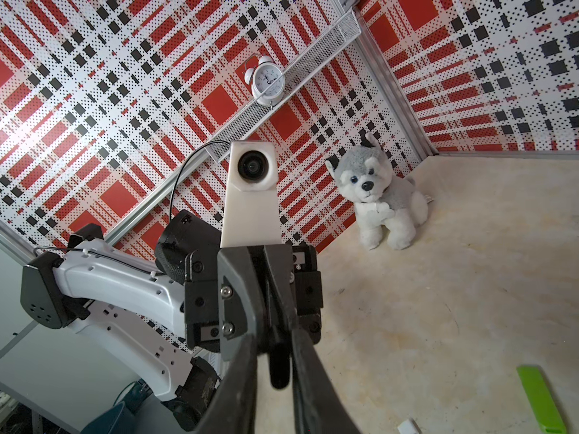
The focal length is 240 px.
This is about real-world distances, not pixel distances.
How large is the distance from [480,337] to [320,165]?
20.47 inches

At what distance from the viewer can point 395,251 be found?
1.794ft

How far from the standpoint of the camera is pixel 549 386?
0.27 meters

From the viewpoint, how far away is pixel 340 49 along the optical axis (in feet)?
2.09

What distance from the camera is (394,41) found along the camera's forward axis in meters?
0.61

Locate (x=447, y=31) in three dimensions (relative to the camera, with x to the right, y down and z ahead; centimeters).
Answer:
(31.3, -34.7, 50.7)

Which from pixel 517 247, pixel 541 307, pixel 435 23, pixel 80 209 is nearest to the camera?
pixel 541 307

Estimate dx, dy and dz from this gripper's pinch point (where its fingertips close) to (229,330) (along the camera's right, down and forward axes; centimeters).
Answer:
(-3.0, 1.5, 5.2)

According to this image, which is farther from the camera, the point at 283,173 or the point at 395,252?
the point at 283,173

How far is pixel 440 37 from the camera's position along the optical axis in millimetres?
523

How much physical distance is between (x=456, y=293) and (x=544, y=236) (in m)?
0.14

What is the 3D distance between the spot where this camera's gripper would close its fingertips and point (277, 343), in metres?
0.007

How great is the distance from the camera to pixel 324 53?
64.2 cm

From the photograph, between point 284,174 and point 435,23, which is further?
point 284,174

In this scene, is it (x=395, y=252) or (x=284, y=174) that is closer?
(x=395, y=252)

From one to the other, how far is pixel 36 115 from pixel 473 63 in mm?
997

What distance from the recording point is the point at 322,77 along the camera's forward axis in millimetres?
684

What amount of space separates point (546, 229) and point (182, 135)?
0.74 m

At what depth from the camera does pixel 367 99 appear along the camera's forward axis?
0.72 meters

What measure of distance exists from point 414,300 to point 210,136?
584 millimetres

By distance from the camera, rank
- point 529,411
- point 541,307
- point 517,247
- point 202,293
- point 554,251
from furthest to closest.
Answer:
point 517,247, point 554,251, point 541,307, point 529,411, point 202,293

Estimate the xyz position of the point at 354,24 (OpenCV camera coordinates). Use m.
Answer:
(0.163, -0.458, 0.626)

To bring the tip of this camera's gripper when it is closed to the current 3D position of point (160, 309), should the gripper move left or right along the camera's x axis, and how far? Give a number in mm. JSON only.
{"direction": "left", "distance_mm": 147}

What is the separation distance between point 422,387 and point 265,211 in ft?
1.06

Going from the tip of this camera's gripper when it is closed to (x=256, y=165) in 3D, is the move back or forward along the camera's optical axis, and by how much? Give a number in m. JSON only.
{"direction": "forward", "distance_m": 0.077}

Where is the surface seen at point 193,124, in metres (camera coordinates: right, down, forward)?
(-0.259, -0.231, 0.630)

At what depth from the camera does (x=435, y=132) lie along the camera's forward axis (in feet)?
2.35
